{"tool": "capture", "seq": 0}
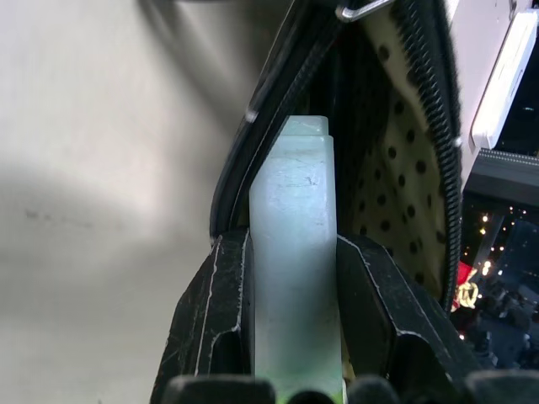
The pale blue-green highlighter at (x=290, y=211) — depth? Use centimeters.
8.8 cm

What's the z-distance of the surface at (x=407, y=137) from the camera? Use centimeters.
9.3 cm

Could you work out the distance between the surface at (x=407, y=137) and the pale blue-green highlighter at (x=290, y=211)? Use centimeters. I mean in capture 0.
4.0 cm

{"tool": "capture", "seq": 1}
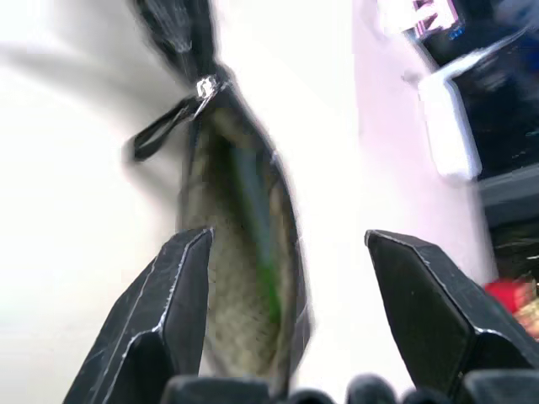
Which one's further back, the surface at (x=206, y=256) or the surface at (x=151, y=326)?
The surface at (x=206, y=256)

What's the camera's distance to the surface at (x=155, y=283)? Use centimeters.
6.8 cm

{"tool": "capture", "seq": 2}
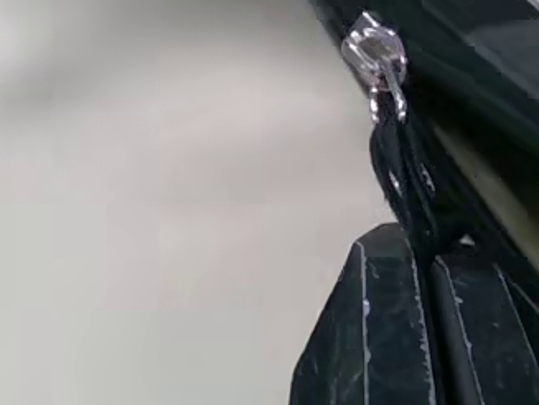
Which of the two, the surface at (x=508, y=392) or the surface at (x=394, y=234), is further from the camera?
The surface at (x=394, y=234)

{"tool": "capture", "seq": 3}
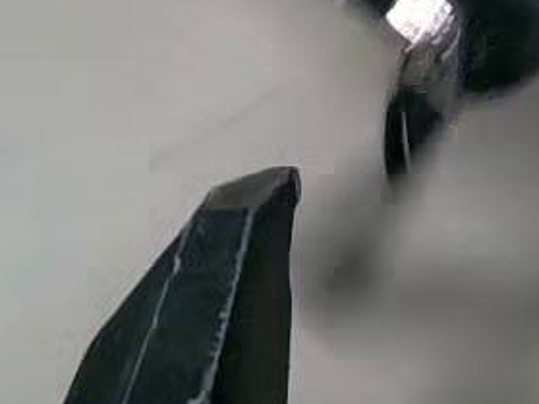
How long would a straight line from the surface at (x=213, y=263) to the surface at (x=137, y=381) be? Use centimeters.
1.3 cm

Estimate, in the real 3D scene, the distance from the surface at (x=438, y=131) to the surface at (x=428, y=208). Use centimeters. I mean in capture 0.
2.3 cm

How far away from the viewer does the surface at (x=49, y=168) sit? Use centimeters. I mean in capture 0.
10.0 cm

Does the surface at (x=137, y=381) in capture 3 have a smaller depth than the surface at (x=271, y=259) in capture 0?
Yep

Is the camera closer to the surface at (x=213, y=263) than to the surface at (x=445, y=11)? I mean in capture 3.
Yep

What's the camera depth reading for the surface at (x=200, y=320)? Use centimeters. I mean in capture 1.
7.7 cm

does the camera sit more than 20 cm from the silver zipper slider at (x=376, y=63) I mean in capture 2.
Nope

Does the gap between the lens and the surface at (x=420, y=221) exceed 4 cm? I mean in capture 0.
Yep

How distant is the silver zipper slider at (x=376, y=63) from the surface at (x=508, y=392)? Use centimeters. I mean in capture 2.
4.9 cm

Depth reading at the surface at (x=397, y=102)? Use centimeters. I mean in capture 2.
8.8 cm

